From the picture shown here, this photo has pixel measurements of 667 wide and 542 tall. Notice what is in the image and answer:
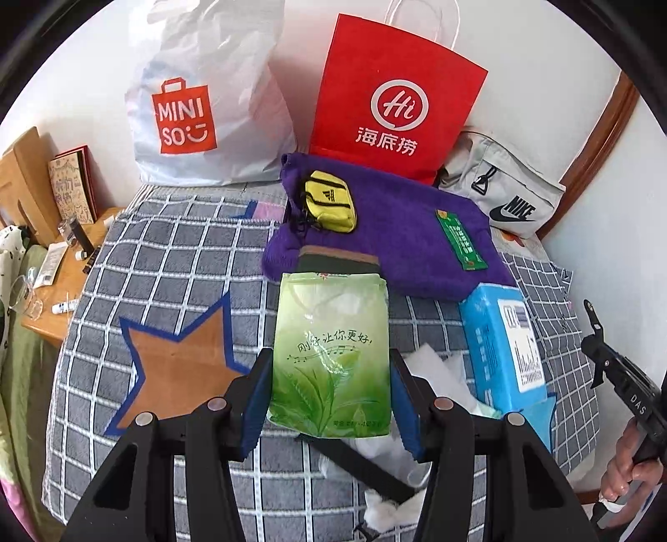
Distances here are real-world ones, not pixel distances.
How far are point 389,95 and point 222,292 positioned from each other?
0.33m

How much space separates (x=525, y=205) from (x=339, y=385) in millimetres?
537

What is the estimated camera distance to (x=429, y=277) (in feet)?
0.92

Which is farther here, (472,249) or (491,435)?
(472,249)

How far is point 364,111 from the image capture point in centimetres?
29.7

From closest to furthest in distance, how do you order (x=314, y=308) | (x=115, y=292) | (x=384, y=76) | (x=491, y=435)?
(x=491, y=435) → (x=314, y=308) → (x=115, y=292) → (x=384, y=76)

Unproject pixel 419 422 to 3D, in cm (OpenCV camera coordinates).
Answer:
(2.7, 4.0, 6.7)

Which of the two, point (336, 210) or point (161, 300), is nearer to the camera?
point (161, 300)

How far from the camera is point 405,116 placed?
299mm

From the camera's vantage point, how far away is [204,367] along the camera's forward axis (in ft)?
0.68

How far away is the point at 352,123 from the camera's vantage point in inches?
12.44

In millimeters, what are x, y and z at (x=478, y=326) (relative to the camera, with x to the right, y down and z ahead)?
(177, 43, 266)

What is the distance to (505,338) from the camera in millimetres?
232

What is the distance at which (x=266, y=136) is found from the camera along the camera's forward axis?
0.28 m

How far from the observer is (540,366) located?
22.6cm

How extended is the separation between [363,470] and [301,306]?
6.82 inches

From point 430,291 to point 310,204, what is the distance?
0.585 ft
